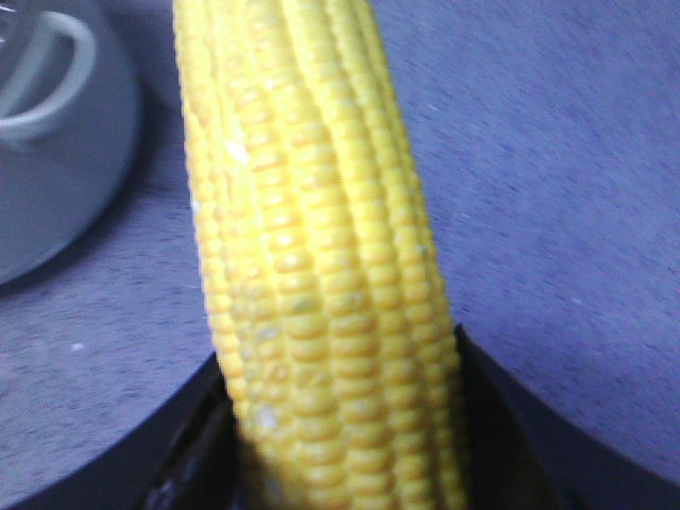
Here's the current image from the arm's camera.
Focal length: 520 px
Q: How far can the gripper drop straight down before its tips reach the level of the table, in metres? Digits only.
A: 0.198
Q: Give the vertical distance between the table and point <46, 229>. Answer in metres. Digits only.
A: 0.054
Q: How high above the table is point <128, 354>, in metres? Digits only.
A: 0.000
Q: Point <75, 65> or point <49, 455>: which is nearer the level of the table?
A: point <49, 455>
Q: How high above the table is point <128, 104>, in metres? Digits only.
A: 0.061
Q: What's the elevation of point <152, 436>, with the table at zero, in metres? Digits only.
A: 0.236
